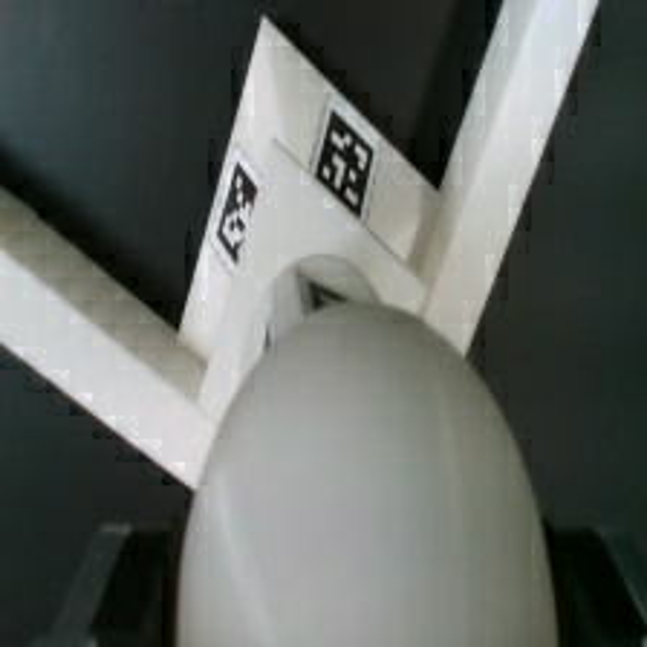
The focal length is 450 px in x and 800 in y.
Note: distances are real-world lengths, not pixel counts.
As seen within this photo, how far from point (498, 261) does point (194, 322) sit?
125 millimetres

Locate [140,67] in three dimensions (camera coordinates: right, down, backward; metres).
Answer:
(-0.076, -0.057, -0.186)

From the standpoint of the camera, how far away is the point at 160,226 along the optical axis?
0.198m

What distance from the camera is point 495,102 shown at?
0.563 feet

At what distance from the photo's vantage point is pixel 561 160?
20.3 cm

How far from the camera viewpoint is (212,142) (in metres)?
0.193

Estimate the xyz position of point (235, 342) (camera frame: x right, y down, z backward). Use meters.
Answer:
(-0.029, 0.004, -0.143)

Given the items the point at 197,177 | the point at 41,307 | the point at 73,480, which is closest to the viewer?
the point at 41,307

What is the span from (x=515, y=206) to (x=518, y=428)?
0.079m

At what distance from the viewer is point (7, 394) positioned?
0.681ft

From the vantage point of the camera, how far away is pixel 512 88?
16.6 centimetres

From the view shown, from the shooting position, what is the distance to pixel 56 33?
0.182m

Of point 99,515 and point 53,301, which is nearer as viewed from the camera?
point 53,301

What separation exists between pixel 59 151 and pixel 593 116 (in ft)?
0.748

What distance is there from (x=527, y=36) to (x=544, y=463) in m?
0.124

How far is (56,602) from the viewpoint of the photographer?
0.228 metres

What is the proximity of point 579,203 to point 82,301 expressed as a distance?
21.2 cm

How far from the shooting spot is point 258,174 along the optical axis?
0.177m

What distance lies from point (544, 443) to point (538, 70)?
0.363 feet

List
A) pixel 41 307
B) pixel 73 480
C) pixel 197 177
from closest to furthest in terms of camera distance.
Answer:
1. pixel 41 307
2. pixel 197 177
3. pixel 73 480

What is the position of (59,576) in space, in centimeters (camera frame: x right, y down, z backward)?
(-13.2, 7.1, -22.5)

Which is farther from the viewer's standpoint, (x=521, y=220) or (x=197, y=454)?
(x=521, y=220)
